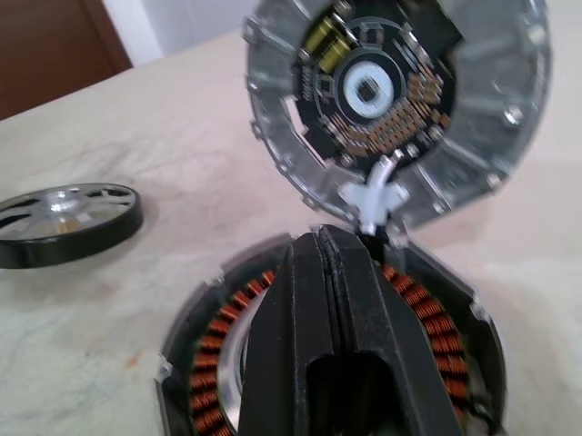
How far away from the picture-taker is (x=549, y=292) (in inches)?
5.09

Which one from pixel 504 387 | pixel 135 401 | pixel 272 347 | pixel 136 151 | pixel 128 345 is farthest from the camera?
pixel 136 151

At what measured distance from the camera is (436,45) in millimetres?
99

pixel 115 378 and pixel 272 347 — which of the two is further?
pixel 115 378

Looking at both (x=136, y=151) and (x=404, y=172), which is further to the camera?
(x=136, y=151)

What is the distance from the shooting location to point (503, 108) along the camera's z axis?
9.6 centimetres

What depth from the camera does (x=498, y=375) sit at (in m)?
0.099

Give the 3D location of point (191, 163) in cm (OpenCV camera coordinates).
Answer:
(-7.1, -4.1, 26.9)

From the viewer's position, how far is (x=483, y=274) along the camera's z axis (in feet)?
0.467

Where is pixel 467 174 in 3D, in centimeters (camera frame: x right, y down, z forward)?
(5.4, -1.3, 10.6)

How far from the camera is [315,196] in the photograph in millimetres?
131

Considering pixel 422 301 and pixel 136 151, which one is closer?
pixel 422 301

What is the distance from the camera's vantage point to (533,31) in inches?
3.42

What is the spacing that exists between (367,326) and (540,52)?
8.2 cm

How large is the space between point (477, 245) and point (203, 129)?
238 mm

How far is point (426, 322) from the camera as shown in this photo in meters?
0.109

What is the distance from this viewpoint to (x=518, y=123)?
95mm

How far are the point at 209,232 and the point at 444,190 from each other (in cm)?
12.8

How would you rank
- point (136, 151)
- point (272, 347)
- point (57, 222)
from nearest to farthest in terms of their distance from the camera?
point (272, 347)
point (57, 222)
point (136, 151)

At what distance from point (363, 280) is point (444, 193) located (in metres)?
0.058

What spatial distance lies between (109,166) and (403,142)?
0.266 metres

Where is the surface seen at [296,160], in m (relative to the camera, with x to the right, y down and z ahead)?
(0.004, -0.021, 0.129)
